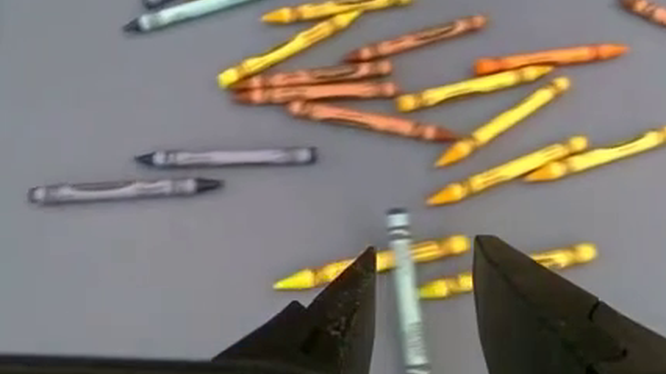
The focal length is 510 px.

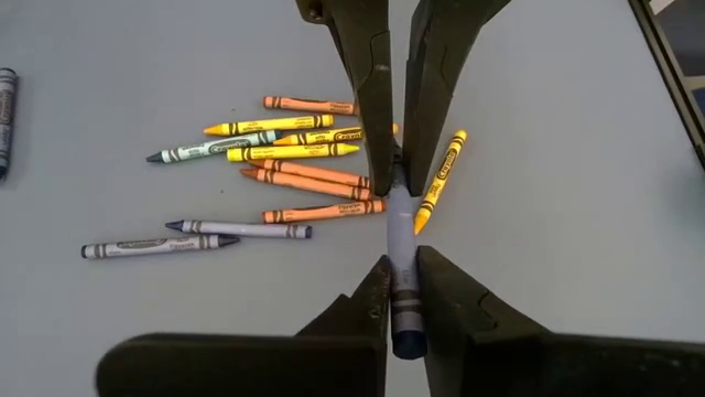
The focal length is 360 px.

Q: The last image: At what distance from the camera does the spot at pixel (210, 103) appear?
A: Close to 10.5 inches.
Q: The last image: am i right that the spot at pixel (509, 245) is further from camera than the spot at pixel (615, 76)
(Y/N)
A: N.
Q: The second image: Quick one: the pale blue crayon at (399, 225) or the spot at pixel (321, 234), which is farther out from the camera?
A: The farther one is the spot at pixel (321, 234).
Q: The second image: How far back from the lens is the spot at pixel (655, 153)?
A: About 11.5 inches from the camera.
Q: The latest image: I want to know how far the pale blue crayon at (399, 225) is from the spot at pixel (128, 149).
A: Approximately 8.8 inches.
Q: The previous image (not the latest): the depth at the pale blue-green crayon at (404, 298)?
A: It's roughly 8.9 inches from the lens.
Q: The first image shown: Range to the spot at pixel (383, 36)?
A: Estimated at 11.7 inches.
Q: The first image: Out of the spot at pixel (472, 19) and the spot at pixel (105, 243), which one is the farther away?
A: It would be the spot at pixel (472, 19).
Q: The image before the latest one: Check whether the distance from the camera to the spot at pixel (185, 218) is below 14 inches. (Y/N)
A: Y.
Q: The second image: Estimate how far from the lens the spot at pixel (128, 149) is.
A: Maybe 9.7 inches.
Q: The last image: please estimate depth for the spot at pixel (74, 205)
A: I'd estimate 9.0 inches.
